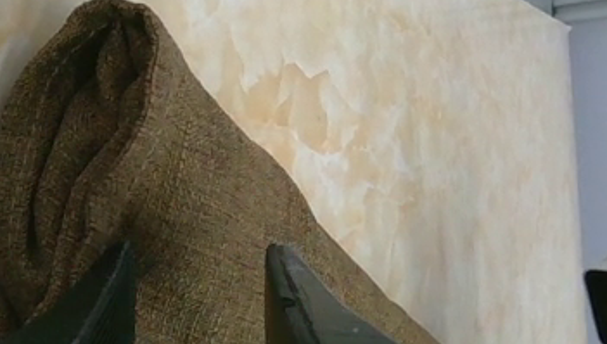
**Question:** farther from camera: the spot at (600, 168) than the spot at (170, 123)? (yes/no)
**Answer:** yes

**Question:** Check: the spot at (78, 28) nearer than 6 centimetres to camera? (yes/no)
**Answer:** no

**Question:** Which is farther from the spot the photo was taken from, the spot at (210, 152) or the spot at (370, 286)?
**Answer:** spot at (370, 286)

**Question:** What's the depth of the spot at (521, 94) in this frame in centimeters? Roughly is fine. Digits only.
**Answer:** 59

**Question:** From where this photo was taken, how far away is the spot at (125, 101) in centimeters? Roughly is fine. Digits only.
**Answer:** 15

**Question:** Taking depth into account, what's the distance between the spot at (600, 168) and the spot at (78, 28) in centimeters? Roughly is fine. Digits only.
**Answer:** 82

